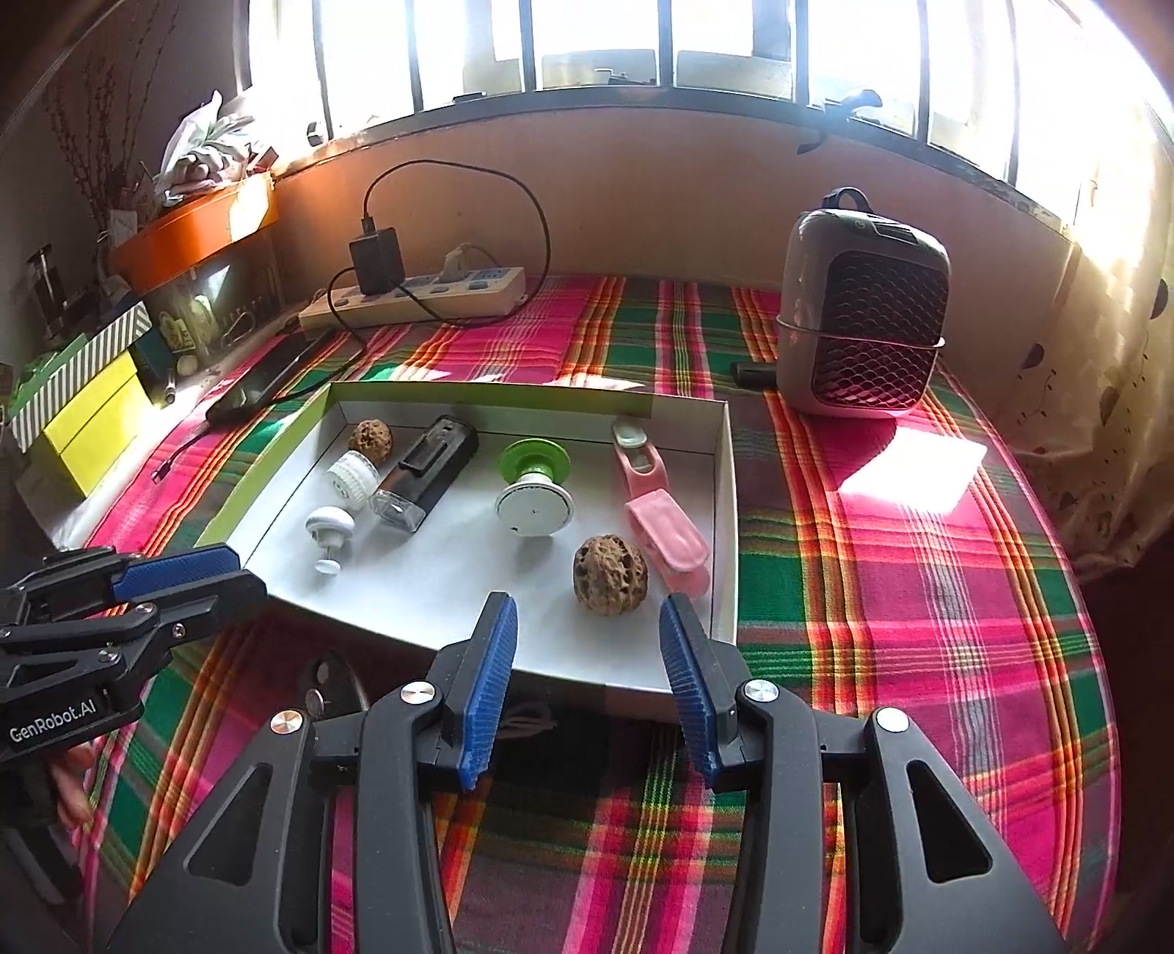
### An instruction says 'move ___ from the grey heater to reach the walnut' in the camera's view. Which word would make it wrong, right or left?
[A] left [B] right
B

### Would pulling the grey heater to the left bring it closer to the centre of the photo?
[A] yes [B] no
A

### Which would be less likely to stick out past the edges of a small coaster if placed on it, the walnut or the grey heater?
[A] the grey heater [B] the walnut
B

### Reading the photo as a north-up map, which of the grey heater or the walnut would you reach first when walking in from its southern edge?
[A] the grey heater [B] the walnut
B

### If you crop this photo a little at a time from the top edge, which of the grey heater or the walnut gets cut off first?
[A] the grey heater [B] the walnut
A

### Scanned at equal distance, which of the grey heater or the walnut would fill more pixels of a time-of-flight sensor's image?
[A] the walnut [B] the grey heater
B

